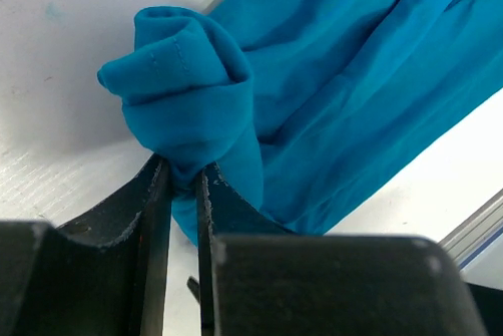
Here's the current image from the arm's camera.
measured fingertip distance to the blue cloth at (378, 27): 107 millimeters
